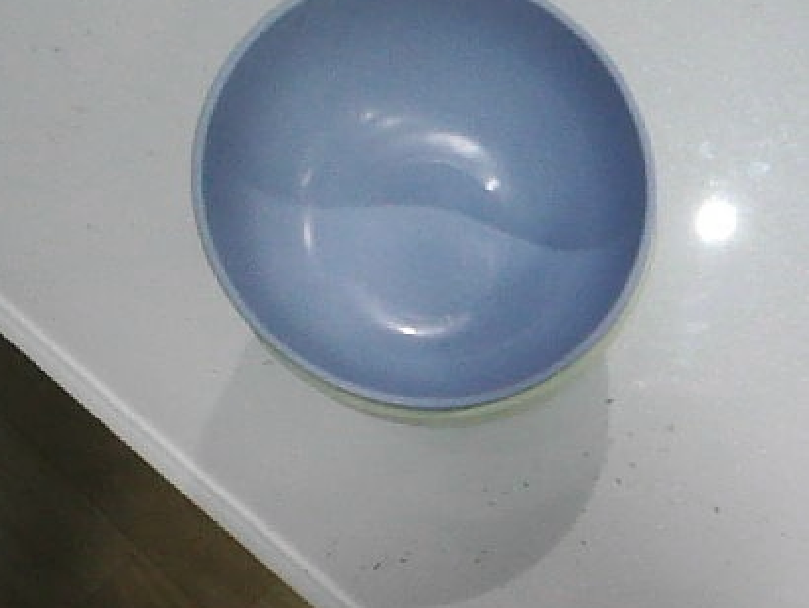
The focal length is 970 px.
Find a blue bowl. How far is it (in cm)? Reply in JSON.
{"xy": [423, 178], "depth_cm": 34.3}
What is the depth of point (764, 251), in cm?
36.4
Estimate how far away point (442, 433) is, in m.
0.341
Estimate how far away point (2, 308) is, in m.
0.359
